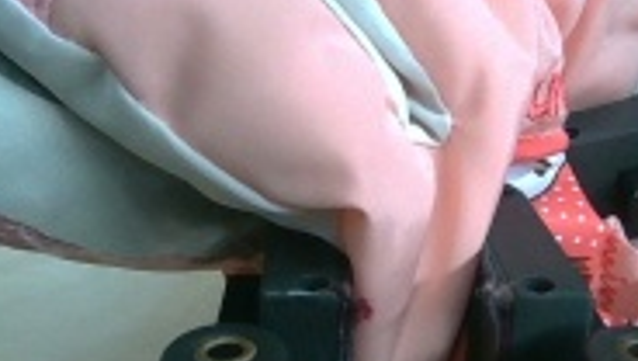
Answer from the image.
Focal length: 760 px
- the pink glove at (282, 22) camera distance: 7.5 cm.
- the spot at (237, 46) distance from lens: 7.4 cm.
- the spot at (164, 102) distance from viewpoint: 7.6 cm.
- depth reading for the spot at (22, 26): 7.4 cm.
